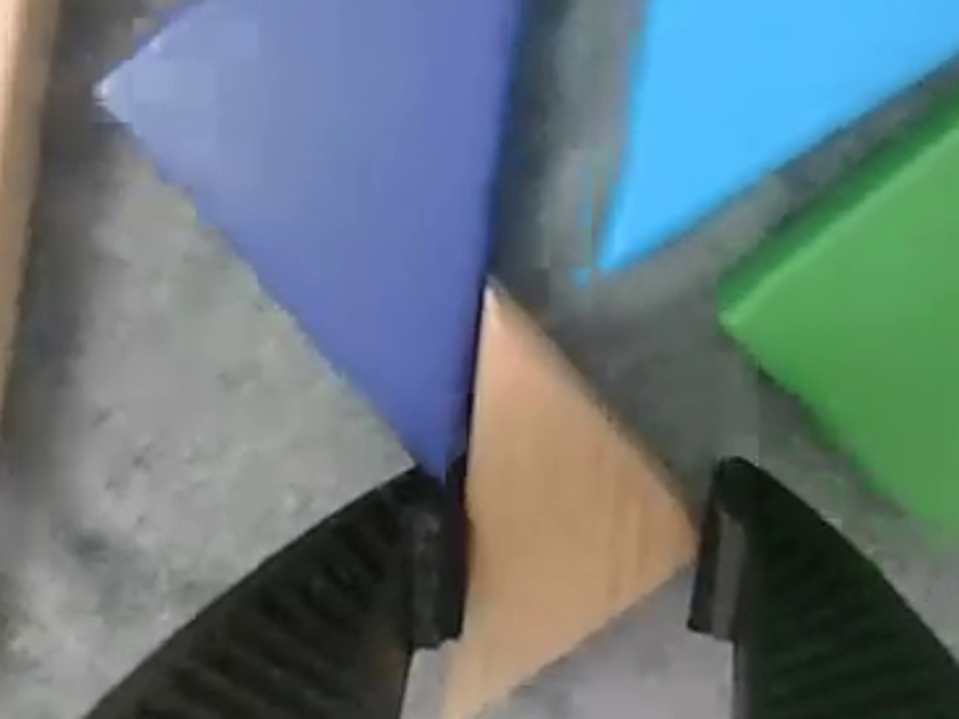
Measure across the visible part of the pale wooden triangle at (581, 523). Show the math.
Physical size ~ 2.3 cm
Edge pixels: (469, 510), (694, 536)
Apparent size = sqrt((694 - 469)**2 + (536 - 510)**2) = 226 px
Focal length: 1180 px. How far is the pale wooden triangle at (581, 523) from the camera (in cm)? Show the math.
Depth = focal length * physical size / apparent size = 1180 * 2.3 / 226 = 12.0 cm
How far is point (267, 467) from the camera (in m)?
0.12
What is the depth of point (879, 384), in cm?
11.0
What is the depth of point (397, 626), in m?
0.10
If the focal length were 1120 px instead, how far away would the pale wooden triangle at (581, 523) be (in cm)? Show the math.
Depth = focal length * physical size / apparent size = 1120 * 2.3 / 226 = 11.4 cm
